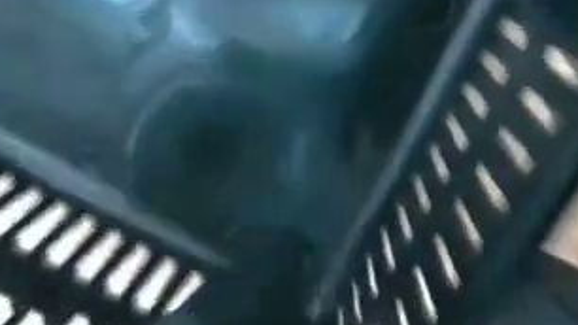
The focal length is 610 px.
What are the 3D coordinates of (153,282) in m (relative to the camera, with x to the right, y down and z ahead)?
(-0.029, 0.026, 0.135)

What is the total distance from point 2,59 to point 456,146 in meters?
0.098

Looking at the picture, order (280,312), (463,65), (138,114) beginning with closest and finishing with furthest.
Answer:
(280,312)
(463,65)
(138,114)

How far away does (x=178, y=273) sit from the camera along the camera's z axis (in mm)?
138

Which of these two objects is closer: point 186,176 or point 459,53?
point 459,53

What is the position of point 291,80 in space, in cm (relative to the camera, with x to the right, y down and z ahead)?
(0.1, -1.7, 12.6)

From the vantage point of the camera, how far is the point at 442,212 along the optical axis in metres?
0.098

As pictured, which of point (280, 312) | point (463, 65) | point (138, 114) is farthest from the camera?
point (138, 114)

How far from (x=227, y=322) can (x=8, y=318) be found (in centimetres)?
6.2

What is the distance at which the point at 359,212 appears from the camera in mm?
131

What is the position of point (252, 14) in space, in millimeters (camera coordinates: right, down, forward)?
(-7, -30, 123)

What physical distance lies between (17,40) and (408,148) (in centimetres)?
8.6

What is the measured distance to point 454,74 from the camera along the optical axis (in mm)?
117

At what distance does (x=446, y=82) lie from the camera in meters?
0.118

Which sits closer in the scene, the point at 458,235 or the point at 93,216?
the point at 458,235

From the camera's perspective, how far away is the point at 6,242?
127 millimetres

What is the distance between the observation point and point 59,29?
132 millimetres

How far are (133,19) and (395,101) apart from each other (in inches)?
2.23

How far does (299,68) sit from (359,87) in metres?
0.013

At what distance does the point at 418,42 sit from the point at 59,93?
0.255ft

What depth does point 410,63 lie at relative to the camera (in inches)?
4.69

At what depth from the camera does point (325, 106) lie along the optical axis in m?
0.126

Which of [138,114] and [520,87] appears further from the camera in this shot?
[138,114]
